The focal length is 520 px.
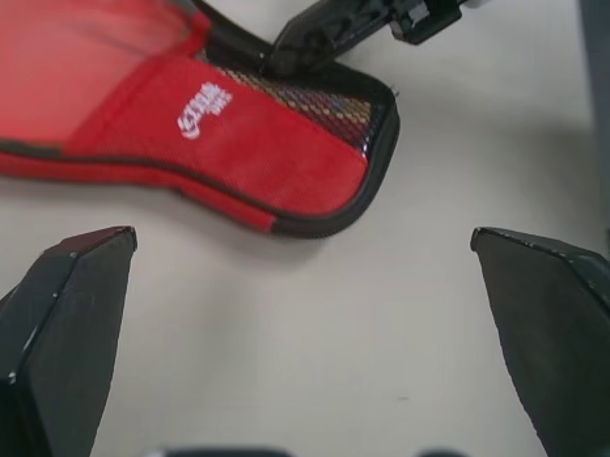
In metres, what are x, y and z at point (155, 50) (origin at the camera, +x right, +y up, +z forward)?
(-0.072, 0.086, 0.241)

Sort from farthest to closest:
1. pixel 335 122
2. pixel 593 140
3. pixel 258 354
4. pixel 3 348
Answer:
pixel 593 140 → pixel 335 122 → pixel 258 354 → pixel 3 348

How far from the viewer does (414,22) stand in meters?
0.235

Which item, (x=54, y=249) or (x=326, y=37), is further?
(x=326, y=37)

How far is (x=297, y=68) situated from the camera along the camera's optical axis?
250 millimetres

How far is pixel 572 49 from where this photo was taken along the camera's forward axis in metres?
0.372

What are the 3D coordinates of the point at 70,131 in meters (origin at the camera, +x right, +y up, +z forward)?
(-0.097, 0.040, 0.206)

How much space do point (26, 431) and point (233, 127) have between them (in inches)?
6.95

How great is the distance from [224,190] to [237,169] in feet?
0.039

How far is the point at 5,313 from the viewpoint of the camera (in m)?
0.063

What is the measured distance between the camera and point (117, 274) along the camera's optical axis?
0.294 ft

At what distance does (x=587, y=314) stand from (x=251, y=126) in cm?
17.3

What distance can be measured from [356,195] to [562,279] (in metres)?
0.142

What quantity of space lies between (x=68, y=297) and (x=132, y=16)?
222 millimetres

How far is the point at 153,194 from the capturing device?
221 millimetres

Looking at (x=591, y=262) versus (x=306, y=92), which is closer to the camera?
(x=591, y=262)

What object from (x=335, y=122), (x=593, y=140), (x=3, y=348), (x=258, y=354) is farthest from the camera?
(x=593, y=140)

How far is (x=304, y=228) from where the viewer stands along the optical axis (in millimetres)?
207

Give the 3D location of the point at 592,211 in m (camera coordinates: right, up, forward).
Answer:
(0.145, 0.009, 0.273)

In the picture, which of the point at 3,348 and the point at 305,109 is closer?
the point at 3,348

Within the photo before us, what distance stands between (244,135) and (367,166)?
5.5 centimetres

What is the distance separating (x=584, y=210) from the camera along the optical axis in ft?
0.895

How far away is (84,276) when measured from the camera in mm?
72
